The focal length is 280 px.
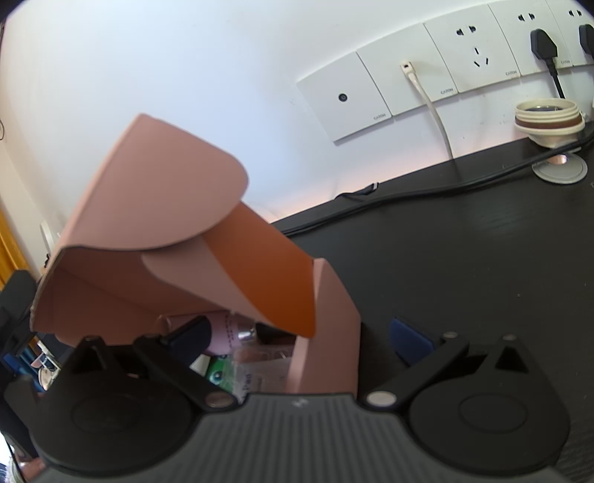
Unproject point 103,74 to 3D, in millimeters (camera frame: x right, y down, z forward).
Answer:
(-389, -356, 353)

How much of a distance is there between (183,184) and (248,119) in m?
0.32

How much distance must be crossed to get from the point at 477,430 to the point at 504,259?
0.14 m

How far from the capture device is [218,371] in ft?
0.58

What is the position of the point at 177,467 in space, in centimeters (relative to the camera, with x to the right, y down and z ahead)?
(-2.2, 3.8, 3.4)

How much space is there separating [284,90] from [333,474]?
14.22 inches

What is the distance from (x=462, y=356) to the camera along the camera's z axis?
0.242 ft

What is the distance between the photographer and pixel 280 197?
417 millimetres

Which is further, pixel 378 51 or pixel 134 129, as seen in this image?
pixel 378 51

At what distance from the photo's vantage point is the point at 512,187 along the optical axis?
0.18 m

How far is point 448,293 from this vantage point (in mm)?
150

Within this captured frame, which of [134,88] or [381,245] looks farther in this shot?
[134,88]

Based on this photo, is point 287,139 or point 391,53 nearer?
point 391,53

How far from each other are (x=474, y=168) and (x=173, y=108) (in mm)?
434

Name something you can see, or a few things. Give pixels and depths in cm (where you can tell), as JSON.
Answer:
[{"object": "pink tube", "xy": [223, 335], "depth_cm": 18.5}, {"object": "black cable", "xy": [410, 194]}, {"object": "green packet", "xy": [218, 372], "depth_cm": 17.7}, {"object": "stand", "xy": [549, 118]}]

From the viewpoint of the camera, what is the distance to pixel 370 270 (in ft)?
0.69

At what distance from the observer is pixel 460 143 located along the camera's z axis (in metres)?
0.26

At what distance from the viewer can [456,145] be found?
0.26 meters
